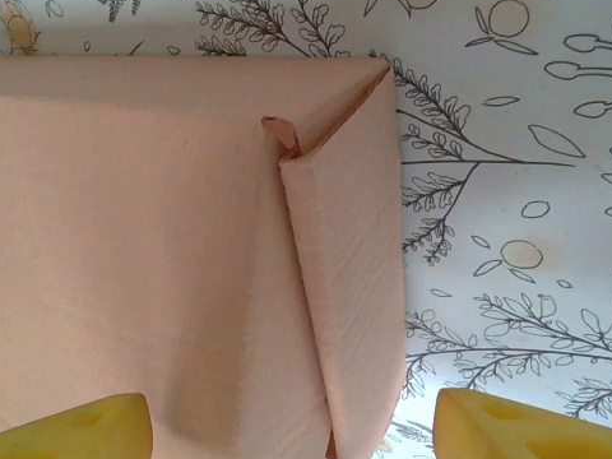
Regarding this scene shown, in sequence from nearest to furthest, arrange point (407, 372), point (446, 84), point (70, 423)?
point (70, 423) → point (446, 84) → point (407, 372)

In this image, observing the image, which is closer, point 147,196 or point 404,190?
point 147,196

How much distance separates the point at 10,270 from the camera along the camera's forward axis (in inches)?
4.75

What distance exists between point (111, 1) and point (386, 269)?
0.102 m

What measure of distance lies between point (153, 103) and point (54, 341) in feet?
0.213

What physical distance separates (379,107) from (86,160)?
0.059m

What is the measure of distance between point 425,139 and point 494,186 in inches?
0.72

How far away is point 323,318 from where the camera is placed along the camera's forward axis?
96 mm

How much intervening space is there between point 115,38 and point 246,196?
0.297 feet

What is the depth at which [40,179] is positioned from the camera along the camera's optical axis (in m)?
0.106

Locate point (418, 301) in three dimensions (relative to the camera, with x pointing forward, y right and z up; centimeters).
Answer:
(14.7, 3.3, -2.1)

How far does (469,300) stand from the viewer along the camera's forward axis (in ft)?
0.447

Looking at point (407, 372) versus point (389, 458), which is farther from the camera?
point (389, 458)

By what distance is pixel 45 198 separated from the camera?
4.18 inches

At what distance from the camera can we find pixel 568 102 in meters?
0.092

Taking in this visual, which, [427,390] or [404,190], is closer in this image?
[404,190]

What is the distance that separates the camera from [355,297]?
0.106 metres

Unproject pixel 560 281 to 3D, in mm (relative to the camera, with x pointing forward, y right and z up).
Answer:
(118, 59, -12)

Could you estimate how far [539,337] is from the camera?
132 mm

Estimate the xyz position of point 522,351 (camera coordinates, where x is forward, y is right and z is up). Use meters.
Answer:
(0.139, 0.059, -0.033)

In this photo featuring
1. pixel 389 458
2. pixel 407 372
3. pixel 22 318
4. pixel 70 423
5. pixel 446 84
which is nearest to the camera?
pixel 70 423

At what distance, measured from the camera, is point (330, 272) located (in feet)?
0.300

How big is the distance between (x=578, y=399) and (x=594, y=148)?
0.079 m
